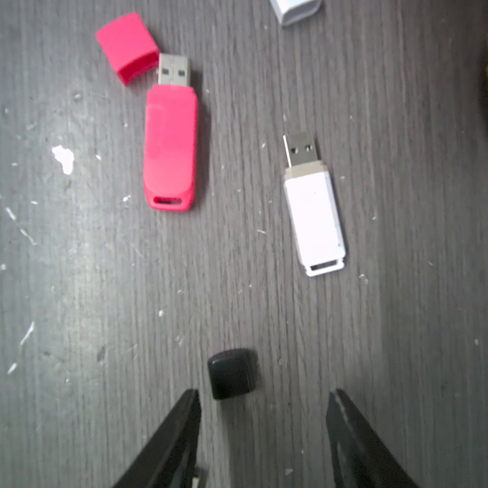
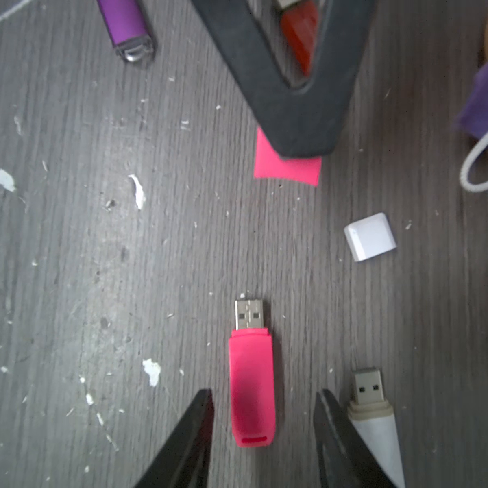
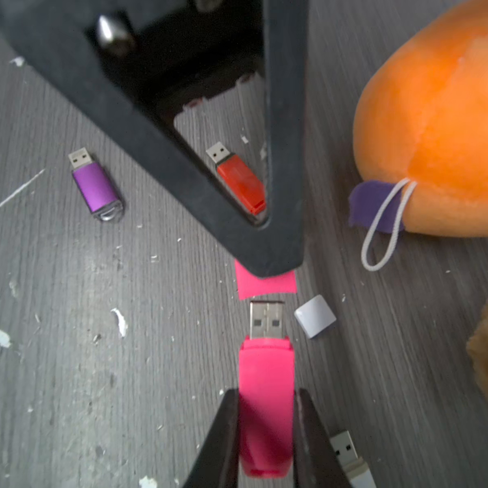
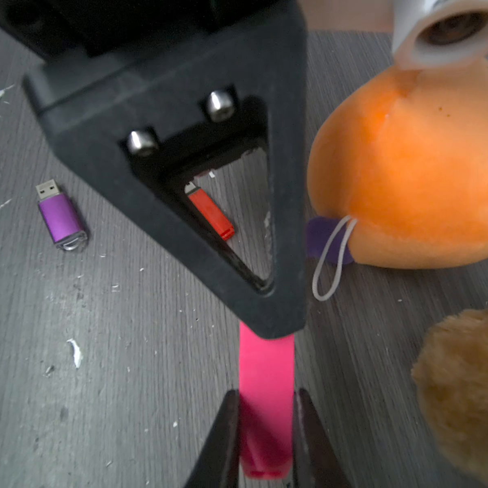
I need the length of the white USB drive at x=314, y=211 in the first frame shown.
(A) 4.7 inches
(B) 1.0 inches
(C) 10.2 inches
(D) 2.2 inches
(D)
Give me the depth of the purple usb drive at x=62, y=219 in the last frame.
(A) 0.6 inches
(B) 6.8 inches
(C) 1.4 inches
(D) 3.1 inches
(B)
